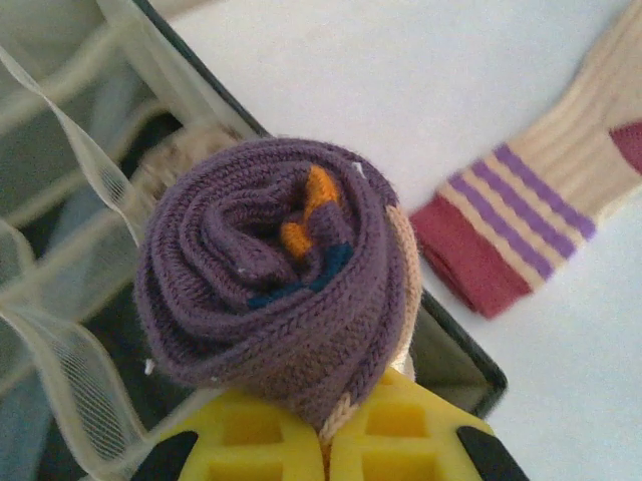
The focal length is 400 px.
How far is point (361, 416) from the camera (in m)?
0.069
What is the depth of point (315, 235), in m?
0.069
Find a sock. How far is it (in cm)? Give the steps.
Pixel: (507, 220)
Edges: (529, 127), (611, 213)
Span in pixels = sqrt((611 - 529)**2 + (213 - 127)**2) = 119 px
Actual span ~ 7.9 cm
Depth = focal length * actual span / span in pixels = 400 * 7.9 / 119 = 26.6 cm
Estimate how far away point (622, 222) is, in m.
0.258
